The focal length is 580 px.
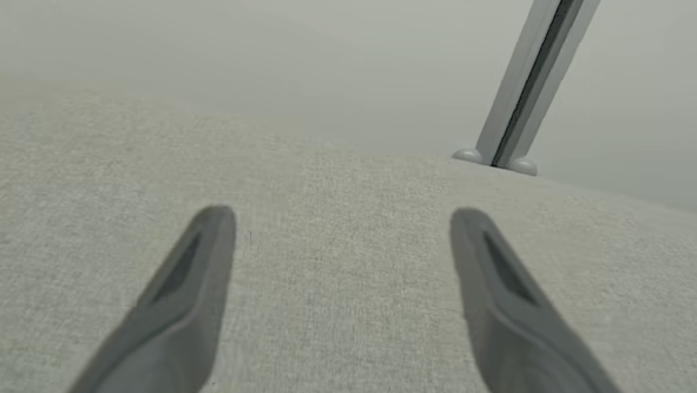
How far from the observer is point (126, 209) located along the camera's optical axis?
28.6 centimetres

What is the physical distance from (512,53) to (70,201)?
1.745ft

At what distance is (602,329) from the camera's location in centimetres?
27.9

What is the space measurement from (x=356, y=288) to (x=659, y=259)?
0.204 metres

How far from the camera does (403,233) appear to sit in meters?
0.318

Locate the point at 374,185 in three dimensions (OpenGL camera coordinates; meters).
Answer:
(0.016, 0.007, -0.357)

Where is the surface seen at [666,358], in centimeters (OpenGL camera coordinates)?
(15.2, -7.7, -27.1)

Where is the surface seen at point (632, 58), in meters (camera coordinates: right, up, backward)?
(0.338, 0.165, -0.670)

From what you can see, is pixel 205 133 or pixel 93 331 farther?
pixel 205 133

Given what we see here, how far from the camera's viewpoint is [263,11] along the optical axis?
2.106ft

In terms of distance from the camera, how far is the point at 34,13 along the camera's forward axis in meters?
0.651

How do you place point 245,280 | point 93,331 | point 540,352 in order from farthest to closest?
point 245,280 → point 93,331 → point 540,352

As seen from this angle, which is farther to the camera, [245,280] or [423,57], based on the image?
[423,57]

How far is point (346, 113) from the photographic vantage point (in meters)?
0.710

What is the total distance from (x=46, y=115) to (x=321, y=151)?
172 millimetres

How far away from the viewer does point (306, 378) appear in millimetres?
222

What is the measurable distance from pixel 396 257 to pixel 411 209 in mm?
53

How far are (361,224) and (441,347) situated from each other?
0.090 meters

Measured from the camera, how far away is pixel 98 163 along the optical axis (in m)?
0.316

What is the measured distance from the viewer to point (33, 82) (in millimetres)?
402

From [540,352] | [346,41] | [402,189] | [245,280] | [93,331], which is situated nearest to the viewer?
[540,352]

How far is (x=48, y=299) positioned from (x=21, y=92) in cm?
21.4
